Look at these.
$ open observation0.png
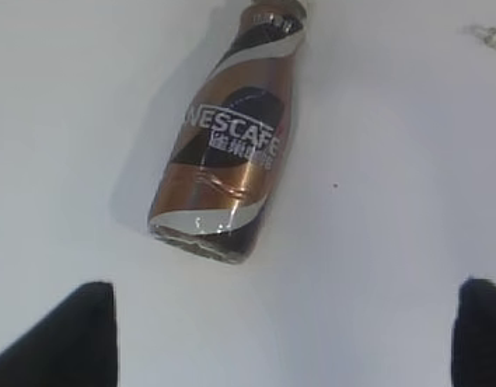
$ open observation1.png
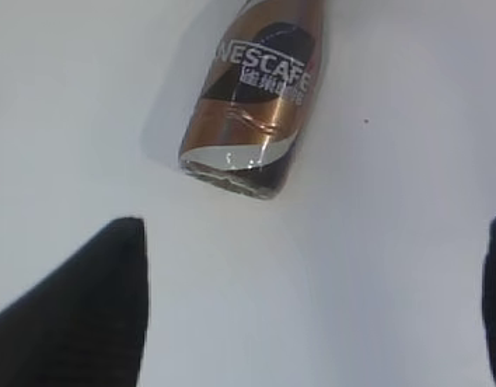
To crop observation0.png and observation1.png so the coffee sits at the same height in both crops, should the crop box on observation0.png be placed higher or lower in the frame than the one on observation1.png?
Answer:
lower
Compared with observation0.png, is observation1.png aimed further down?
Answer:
yes
